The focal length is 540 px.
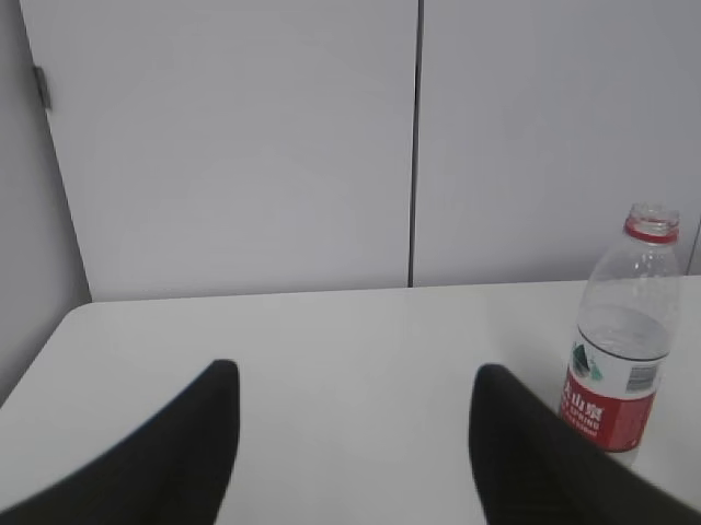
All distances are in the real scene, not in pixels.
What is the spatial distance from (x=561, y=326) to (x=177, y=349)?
0.413m

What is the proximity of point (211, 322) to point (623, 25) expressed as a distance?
0.552m

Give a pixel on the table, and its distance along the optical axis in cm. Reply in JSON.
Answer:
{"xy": [330, 340], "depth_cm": 57.6}

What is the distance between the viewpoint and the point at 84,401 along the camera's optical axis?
19.47 inches

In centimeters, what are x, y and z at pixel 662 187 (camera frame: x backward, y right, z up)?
(-67.0, 38.4, 6.9)

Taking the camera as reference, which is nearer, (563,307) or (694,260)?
(563,307)

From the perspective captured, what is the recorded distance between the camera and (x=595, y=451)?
0.085 m

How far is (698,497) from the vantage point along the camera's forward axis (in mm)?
398

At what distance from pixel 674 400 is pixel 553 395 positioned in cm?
10.6

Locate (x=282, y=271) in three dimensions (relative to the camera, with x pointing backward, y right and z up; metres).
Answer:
(-0.670, -0.086, -0.035)

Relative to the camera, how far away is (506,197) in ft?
2.147

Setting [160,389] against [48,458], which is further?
[160,389]

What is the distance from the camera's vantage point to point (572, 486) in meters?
0.075

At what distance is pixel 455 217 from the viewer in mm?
659

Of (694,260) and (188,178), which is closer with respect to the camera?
(188,178)

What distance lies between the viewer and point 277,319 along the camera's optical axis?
61.2cm

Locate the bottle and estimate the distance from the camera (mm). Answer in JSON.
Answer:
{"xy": [623, 352], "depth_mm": 363}

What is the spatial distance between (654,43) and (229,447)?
0.651 m

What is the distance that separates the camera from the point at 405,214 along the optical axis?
65.0 cm
